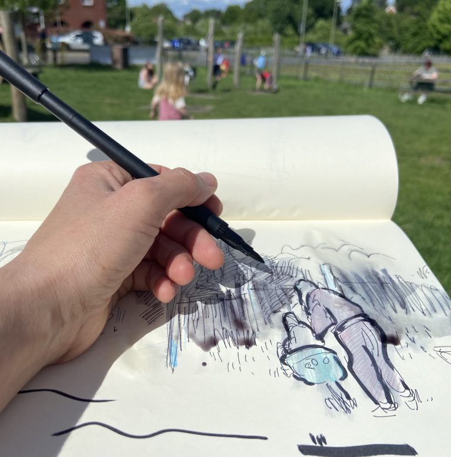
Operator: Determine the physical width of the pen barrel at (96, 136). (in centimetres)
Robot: 0.9 cm
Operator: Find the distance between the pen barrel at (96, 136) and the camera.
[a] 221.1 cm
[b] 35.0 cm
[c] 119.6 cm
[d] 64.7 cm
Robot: b
